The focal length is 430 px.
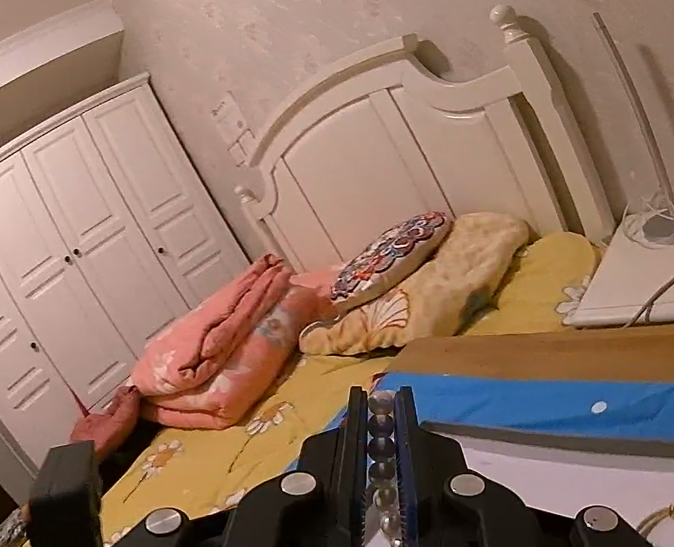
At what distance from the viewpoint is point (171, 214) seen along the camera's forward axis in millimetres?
2265

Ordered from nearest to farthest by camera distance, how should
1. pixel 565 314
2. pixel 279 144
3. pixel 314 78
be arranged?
1. pixel 565 314
2. pixel 314 78
3. pixel 279 144

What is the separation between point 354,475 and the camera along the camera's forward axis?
0.081 meters

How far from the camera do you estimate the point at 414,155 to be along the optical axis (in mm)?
1185

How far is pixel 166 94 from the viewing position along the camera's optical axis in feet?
7.199

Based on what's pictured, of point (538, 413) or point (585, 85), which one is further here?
point (585, 85)

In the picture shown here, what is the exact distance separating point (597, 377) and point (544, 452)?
93mm

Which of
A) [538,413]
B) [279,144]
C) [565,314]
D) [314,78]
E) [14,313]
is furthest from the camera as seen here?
[14,313]

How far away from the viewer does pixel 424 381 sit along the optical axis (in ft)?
1.509

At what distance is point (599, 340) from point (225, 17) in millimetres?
1747

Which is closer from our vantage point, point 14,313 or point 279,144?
point 279,144

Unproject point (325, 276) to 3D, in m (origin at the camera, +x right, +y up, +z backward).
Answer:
(-0.043, -0.012, -1.545)

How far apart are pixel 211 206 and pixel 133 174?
501 mm

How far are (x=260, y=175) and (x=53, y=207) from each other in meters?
1.167

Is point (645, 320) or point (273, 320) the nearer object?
point (645, 320)

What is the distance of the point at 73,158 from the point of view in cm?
198.2

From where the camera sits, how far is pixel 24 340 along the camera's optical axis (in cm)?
177.3

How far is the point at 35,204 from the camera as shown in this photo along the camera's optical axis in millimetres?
1861

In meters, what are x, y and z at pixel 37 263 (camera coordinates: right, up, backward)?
(-1.571, 0.077, -1.849)

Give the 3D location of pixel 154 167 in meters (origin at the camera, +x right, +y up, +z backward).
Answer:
(-1.038, 0.606, -2.230)

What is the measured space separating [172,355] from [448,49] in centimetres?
113.7

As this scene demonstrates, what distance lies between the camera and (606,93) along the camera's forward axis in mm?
743

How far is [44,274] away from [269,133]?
1.411m
